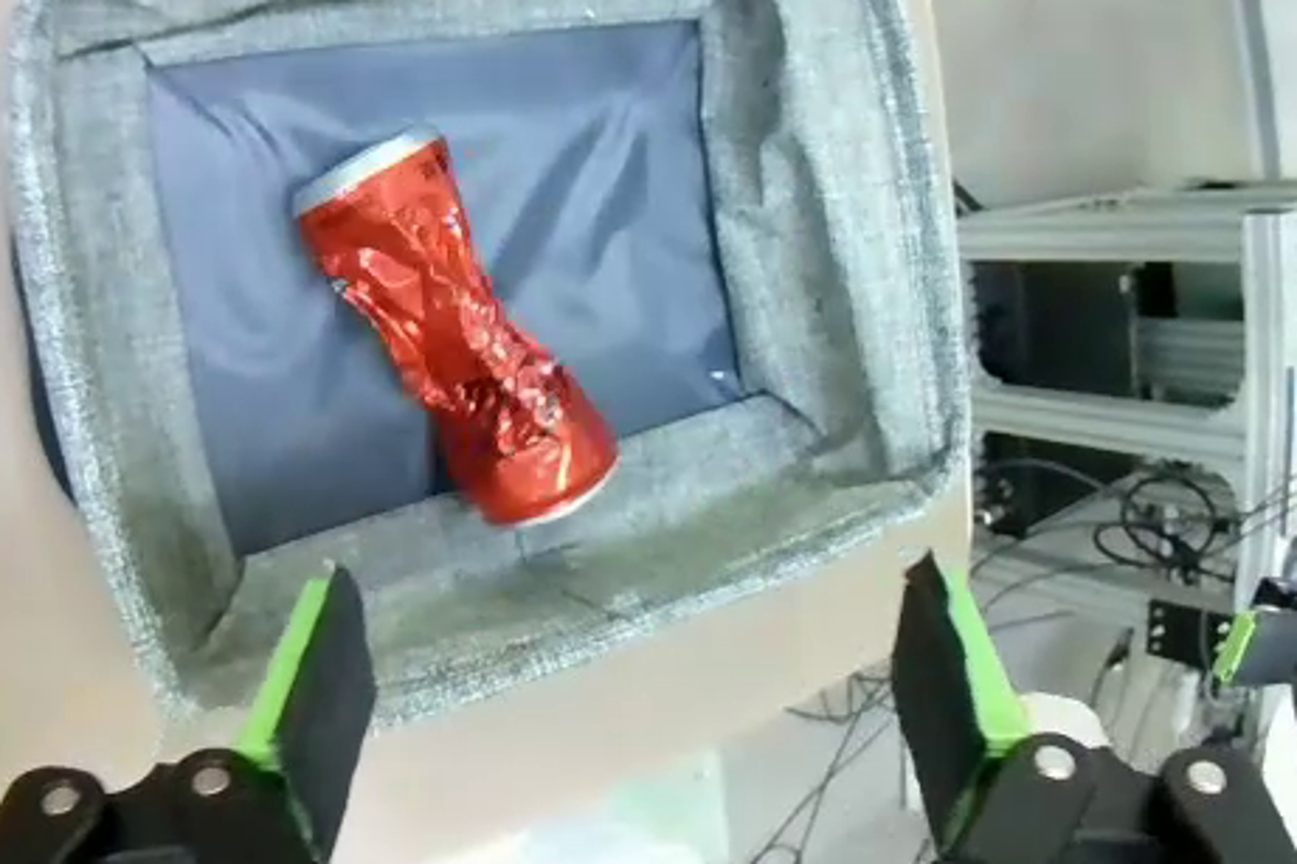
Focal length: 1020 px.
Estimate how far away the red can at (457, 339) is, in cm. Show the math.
Actual size ≈ 12.5 cm
Endpoints: (353, 159), (559, 513)
Size in pixels = √((559 - 353)² + (513 - 159)²) = 410 px
Depth = focal length · actual size / size in pixels = 1020 · 12.5 / 410 = 31.1 cm
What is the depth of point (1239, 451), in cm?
113.0
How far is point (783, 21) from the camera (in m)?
0.340
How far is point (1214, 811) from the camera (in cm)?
8.0
